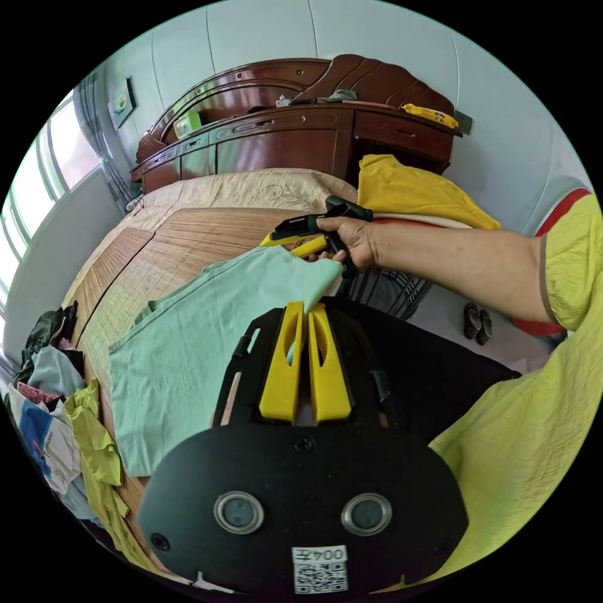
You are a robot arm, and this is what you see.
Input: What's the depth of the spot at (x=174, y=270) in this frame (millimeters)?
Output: 800 mm, roughly.
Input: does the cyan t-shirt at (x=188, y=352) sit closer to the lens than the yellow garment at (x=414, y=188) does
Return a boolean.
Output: True
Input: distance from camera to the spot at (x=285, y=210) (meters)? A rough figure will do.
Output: The camera is 0.94 m from the spot at (x=285, y=210).
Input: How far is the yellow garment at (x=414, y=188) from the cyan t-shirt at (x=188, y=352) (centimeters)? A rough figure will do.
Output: About 122 cm.
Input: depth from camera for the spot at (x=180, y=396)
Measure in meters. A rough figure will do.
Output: The depth is 0.44 m.
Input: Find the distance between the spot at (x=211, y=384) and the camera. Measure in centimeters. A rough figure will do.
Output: I'd estimate 45 cm.
